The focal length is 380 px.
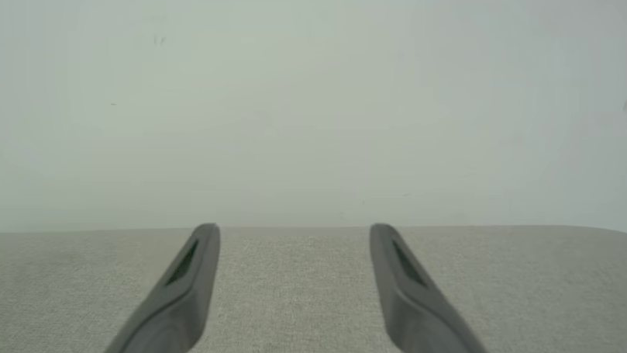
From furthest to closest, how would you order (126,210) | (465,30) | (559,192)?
(126,210) → (559,192) → (465,30)

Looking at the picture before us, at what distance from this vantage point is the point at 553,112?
0.60 m

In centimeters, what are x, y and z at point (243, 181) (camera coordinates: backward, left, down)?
(-66.6, 12.4, 1.0)

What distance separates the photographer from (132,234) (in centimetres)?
49.9

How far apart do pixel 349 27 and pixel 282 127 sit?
0.587ft

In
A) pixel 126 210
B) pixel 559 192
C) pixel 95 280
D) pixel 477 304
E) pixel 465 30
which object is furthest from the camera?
pixel 126 210

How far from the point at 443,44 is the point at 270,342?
0.49 meters

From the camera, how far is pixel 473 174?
633mm

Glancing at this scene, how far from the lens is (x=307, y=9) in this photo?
57.6cm

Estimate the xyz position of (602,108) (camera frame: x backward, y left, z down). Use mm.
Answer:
(-589, -430, -101)

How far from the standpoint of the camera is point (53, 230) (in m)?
0.73

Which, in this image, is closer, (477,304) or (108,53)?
(477,304)

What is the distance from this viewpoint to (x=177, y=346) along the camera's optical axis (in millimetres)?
74

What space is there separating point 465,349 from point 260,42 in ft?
1.93

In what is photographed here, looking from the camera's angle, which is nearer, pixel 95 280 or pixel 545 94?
pixel 95 280

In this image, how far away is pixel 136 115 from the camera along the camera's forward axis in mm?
644

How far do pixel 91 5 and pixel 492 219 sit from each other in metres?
0.74

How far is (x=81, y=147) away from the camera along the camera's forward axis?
669 mm

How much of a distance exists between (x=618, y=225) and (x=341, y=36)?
0.55 m

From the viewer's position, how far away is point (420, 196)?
2.136 ft

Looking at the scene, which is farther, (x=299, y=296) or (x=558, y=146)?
(x=558, y=146)

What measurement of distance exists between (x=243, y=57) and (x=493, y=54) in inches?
14.54

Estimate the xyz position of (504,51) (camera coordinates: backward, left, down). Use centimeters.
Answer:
(-57.5, -27.4, -17.8)
